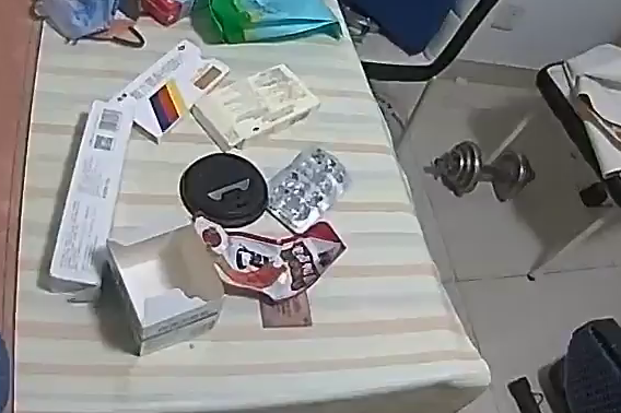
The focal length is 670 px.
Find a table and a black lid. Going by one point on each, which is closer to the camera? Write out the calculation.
Table: at (236, 357), depth ~ 58.1 cm
Black lid: at (224, 189), depth ~ 69.3 cm
Compare the depths: 58.1 < 69.3
Answer: table
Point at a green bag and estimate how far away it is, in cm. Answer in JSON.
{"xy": [266, 9], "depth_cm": 86.4}
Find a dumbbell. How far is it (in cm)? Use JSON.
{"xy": [484, 168], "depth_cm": 189.9}
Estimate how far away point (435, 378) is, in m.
0.629
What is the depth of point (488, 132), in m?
2.084
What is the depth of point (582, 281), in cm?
181.2
